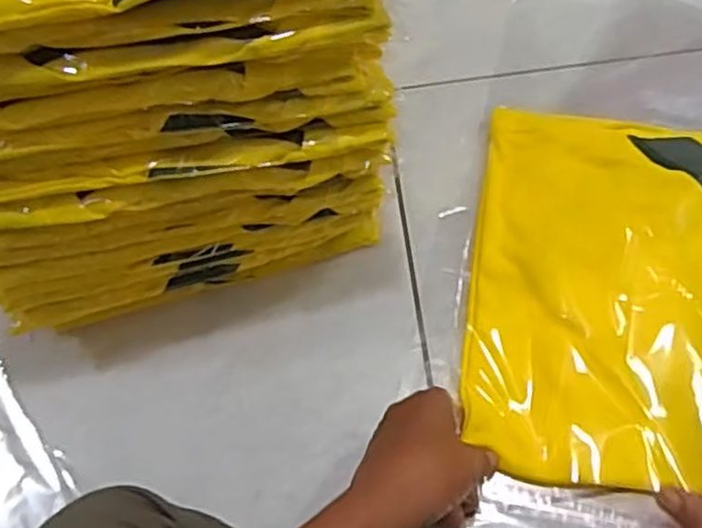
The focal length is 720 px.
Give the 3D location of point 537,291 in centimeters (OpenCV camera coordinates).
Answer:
(15.2, 2.1, 57.3)

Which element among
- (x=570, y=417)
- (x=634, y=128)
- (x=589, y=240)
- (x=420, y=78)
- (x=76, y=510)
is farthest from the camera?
(x=420, y=78)

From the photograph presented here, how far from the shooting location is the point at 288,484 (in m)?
0.547

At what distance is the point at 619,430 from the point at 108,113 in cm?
41.2

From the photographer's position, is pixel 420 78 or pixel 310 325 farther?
pixel 420 78

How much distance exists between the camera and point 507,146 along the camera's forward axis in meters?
0.648

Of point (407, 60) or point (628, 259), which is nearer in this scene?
point (628, 259)

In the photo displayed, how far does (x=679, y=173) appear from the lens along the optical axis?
60.0 cm

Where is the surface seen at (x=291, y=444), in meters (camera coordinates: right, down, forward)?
(-0.042, 0.132, 0.556)

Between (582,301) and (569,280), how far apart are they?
2.0 centimetres

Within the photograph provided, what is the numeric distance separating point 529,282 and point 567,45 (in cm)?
30.1

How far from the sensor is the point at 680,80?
0.697 metres

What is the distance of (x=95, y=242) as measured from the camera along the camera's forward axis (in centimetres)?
50.9

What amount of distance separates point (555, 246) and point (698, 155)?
6.53 inches

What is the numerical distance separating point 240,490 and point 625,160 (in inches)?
16.50

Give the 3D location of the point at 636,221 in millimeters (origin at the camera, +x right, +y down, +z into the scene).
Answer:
(242, -36, 589)

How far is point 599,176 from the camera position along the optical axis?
2.020ft

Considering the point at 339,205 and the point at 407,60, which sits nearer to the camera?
the point at 339,205

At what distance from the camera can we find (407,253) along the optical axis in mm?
624

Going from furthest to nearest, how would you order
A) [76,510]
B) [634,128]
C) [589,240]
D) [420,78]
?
1. [420,78]
2. [634,128]
3. [589,240]
4. [76,510]

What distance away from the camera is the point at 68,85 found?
40.7cm

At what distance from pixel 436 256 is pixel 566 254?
0.110 metres

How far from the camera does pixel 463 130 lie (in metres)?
0.678
